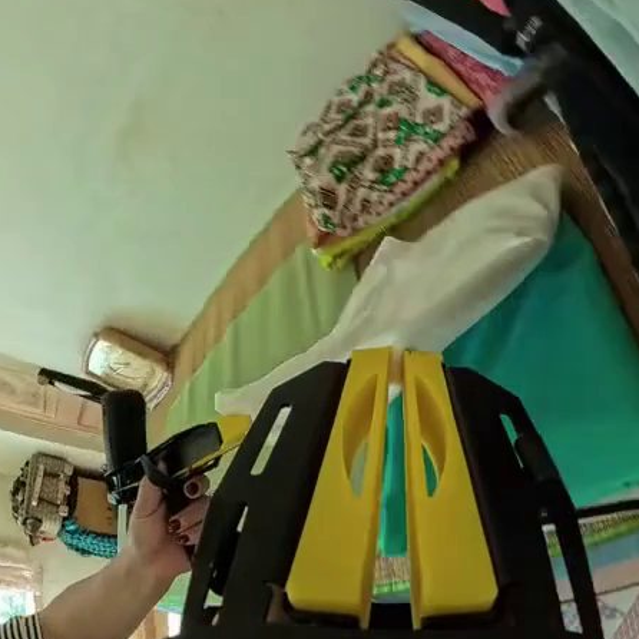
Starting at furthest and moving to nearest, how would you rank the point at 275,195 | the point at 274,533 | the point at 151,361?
the point at 151,361 → the point at 275,195 → the point at 274,533

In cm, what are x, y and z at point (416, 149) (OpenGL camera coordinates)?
(13.9, 26.2, -57.3)

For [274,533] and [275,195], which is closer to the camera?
[274,533]

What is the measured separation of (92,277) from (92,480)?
2.311 m

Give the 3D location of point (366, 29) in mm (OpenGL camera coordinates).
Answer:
(76, 651, -771)

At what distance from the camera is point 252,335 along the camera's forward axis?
1.206 meters

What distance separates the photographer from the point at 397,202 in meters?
0.609

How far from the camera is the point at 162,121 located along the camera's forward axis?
0.933 metres

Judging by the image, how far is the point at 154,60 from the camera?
0.799 m

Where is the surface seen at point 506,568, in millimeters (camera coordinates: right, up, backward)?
(31, -42, -54)

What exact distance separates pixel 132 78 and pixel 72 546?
3538mm

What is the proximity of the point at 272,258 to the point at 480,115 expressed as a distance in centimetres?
79.0

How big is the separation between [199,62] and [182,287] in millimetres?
845

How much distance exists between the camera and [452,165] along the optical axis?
56.2 cm

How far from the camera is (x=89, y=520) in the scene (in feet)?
8.677

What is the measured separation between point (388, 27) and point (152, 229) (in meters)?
0.893

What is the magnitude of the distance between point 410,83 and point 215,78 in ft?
1.636

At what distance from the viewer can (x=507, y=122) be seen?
48.6 cm

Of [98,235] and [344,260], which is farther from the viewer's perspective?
[98,235]

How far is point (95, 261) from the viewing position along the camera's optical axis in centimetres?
130.7

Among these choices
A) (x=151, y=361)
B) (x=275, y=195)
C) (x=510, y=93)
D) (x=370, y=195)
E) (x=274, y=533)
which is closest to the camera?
(x=274, y=533)

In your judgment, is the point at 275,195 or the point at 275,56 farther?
the point at 275,195

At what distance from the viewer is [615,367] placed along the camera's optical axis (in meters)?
0.268
